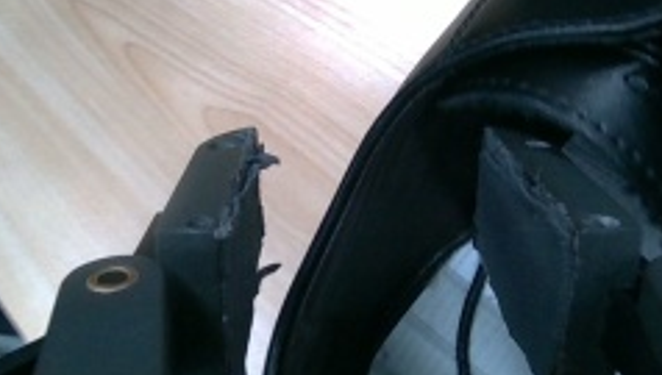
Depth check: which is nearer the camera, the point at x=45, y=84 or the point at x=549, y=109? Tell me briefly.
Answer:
It looks like the point at x=549, y=109 is nearer.
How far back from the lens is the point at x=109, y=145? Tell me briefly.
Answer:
That's 262 mm.
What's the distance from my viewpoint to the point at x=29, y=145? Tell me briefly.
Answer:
The point at x=29, y=145 sits about 283 mm away.
